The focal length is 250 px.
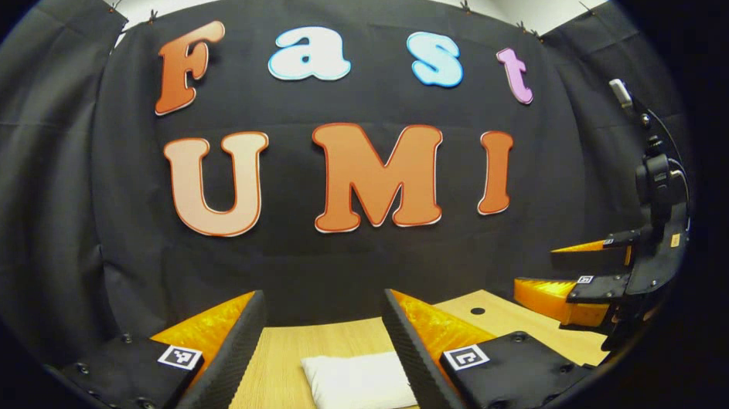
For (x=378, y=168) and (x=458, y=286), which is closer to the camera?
(x=378, y=168)

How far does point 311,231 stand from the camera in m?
0.598

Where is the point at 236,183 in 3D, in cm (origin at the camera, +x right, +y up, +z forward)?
(-30.2, 5.5, 52.9)

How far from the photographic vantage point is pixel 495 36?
0.596m

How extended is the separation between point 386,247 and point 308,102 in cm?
46.2

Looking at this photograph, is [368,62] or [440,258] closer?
[368,62]

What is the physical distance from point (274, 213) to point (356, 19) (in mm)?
675

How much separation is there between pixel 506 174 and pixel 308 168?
1.863ft

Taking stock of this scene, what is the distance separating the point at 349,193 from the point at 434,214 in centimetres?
23.7

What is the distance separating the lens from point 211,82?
1.571 feet

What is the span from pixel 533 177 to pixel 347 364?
2.618 feet

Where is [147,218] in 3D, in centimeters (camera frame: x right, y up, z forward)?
(-59.4, -5.8, 49.0)

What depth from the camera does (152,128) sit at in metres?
0.462

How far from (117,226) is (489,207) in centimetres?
107.3

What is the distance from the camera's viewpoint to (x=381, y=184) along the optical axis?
1.951 ft

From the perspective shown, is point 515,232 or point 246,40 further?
point 515,232

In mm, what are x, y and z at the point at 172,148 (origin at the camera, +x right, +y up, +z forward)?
(-486, 160, 478)

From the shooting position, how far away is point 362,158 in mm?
573

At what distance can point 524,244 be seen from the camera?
26.37 inches

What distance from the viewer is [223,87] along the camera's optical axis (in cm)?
48.9

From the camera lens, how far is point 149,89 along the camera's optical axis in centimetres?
43.2
